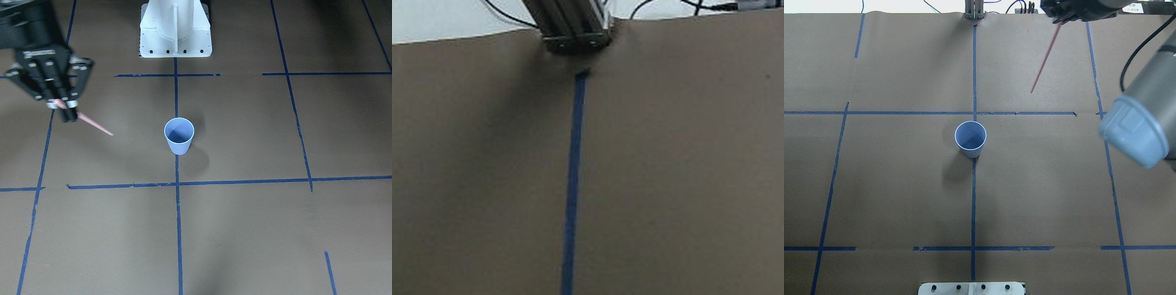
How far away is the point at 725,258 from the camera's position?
0.56 m

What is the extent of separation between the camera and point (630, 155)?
62.4 centimetres

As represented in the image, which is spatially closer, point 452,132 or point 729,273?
point 729,273

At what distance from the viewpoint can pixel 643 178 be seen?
0.61 metres

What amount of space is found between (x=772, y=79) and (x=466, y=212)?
0.31m

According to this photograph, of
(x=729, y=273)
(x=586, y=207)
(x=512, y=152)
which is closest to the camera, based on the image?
(x=729, y=273)

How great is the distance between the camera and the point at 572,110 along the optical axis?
661 millimetres

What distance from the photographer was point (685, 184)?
597mm

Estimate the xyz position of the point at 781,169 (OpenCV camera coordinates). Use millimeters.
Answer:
(171, 21, 575)

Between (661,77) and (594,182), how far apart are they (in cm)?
12.2

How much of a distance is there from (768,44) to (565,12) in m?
0.20

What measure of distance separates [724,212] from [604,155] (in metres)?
0.13

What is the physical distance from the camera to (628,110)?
643 mm

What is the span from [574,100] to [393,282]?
0.23m

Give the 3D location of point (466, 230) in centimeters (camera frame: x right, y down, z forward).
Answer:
(-10.9, 7.5, 64.1)

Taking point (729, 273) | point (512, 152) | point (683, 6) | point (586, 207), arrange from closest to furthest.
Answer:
point (729, 273), point (586, 207), point (512, 152), point (683, 6)

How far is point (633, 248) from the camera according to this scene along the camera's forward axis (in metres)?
0.59

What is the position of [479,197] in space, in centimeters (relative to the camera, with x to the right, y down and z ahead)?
(-10.0, 4.6, 65.1)

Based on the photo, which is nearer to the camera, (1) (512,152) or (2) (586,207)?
(2) (586,207)

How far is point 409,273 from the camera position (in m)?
0.64

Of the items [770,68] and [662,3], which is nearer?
[770,68]

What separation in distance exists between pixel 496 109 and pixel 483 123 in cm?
1.9

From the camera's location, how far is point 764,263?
1.795ft
